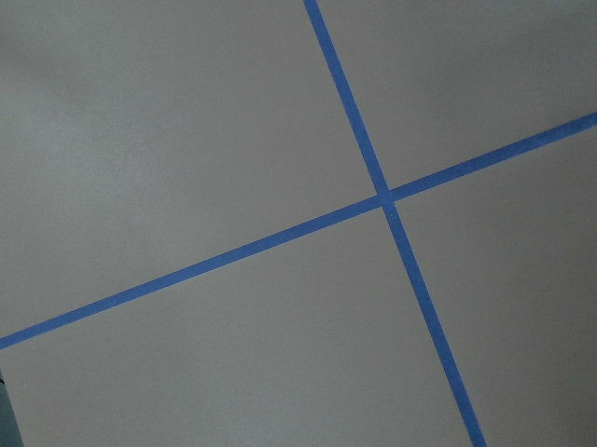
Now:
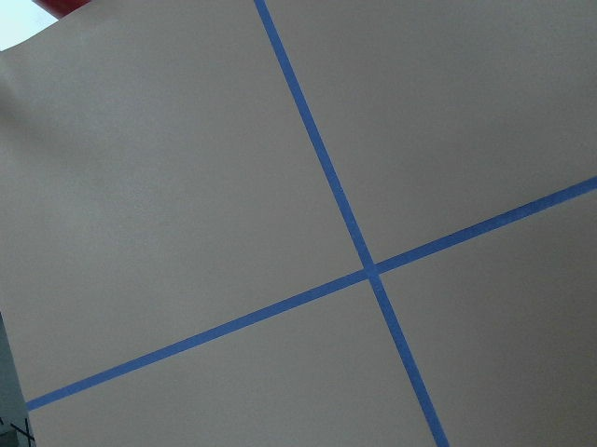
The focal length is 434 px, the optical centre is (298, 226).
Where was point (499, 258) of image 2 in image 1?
[531, 184]
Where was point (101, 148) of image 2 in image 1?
[75, 55]
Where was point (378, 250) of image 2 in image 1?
[393, 175]
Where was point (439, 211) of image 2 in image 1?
[466, 131]
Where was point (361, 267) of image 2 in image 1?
[374, 194]
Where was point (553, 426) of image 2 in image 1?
[580, 368]
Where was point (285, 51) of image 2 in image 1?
out of view
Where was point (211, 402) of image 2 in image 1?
[200, 342]
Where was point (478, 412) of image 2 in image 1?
[499, 353]
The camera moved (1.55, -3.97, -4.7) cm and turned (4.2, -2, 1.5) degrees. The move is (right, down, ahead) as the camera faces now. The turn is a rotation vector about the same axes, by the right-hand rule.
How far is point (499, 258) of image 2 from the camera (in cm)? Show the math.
In image 1: (531, 184)
Lens distortion: small
Corrected for the turn = (531, 184) rotated by (-4.2, 2, -1.5) degrees = (549, 209)
Disparity in x = 549 - 499 = 50 px
Pixels from centre = 549 - 298 = 251 px
Depth = (focal length * move right - pixels from centre * move ahead) / disparity = (434 * 1.55 - 251 * (-4.7)) / 50 = (672.7 - (-1179.7)) / 50 = 1852.4 / 50 = 37.0 cm
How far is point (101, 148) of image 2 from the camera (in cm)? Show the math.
In image 1: (75, 55)
Lens distortion: small
Corrected for the turn = (75, 55) rotated by (-4.2, 2, -1.5) degrees = (95, 99)
Disparity in y = 99 - 148 = -49 px
Pixels from centre = 99 - 226 = -127 px
Depth = (focal length * move down - pixels from centre * move ahead) / disparity = (434 * (-3.97) - (-127) * (-4.7)) / (-49) = (-1722.98 - 596.9) / (-49) = -2319.88 / (-49) = 47.3 cm
